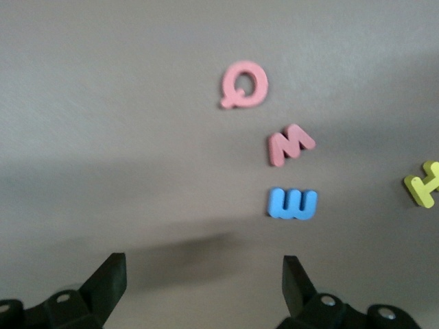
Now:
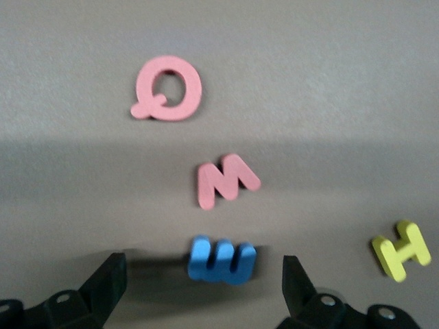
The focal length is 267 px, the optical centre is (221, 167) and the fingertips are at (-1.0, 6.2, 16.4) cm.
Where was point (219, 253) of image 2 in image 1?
[290, 198]
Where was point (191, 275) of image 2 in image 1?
[272, 215]
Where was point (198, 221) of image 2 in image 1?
[273, 176]
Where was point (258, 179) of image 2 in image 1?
[313, 141]
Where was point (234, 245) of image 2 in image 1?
[300, 191]
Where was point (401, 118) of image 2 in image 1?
[417, 81]
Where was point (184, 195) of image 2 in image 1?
[261, 159]
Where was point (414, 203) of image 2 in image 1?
[436, 146]
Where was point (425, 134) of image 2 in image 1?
out of view
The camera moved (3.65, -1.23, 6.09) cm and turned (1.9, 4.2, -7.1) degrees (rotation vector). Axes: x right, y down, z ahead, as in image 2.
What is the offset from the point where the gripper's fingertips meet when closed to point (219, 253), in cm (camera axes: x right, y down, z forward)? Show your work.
In image 1: (290, 198)
Lens distortion: small
Without the rotation = (290, 198) rotated by (-1.9, -4.2, 7.1) degrees = (265, 213)
Parallax in x = 265 − 219 = 46 px
Pixels from centre = 265 − 221 = 44 px
Depth = (focal length × move right − pixels from centre × move ahead) / parallax = (267 × 3.65 − 44 × 6.09) / 46 = (974.55 − 267.96) / 46 = 706.59 / 46 = 15.4 cm
Right of the camera = (x − centre x) × depth / focal length = (219 − 221) × 15.4 / 267 = -0.1 cm
Down from the camera = (y − centre y) × depth / focal length = (253 − 167) × 15.4 / 267 = 5.0 cm
Offset = (right, down, depth) − fingertips = (-0.1, 5.0, 15.4) − (-1.0, 6.2, 16.4) = (0.9, -1.2, -1.0) cm
Would the fingertips close on that exact spot? maybe
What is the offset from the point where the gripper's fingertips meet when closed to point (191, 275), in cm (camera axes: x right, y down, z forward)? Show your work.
In image 1: (272, 215)
Lens distortion: small
Without the rotation = (272, 215) rotated by (-1.9, -4.2, 7.1) degrees = (245, 228)
Parallax in x = 245 − 191 = 54 px
Pixels from centre = 245 − 221 = 24 px
Depth = (focal length × move right − pixels from centre × move ahead) / parallax = (267 × 3.65 − 24 × 6.09) / 54 = (974.55 − 146.16) / 54 = 828.39 / 54 = 15.3 cm
Right of the camera = (x − centre x) × depth / focal length = (191 − 221) × 15.3 / 267 = -1.7 cm
Down from the camera = (y − centre y) × depth / focal length = (275 − 167) × 15.3 / 267 = 6.2 cm
Offset = (right, down, depth) − fingertips = (-1.7, 6.2, 15.3) − (-1.0, 6.2, 16.4) = (-0.7, 0.0, -1.1) cm
Would the fingertips close on that exact spot? yes
